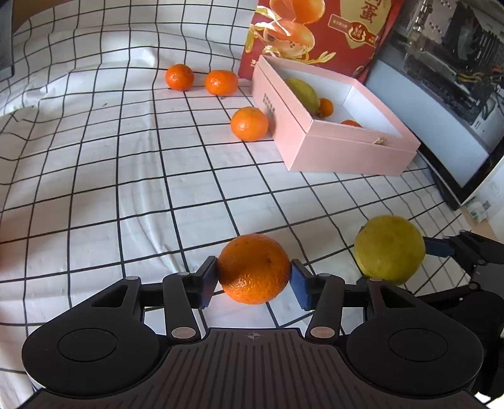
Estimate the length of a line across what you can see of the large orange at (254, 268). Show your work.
Actual span ≈ 4.2 cm
Edges: (254, 233), (254, 304)
Span in pixels = 304 − 233 = 71 px
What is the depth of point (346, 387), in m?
0.039
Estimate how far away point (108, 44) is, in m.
0.241
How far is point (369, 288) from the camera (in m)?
0.082
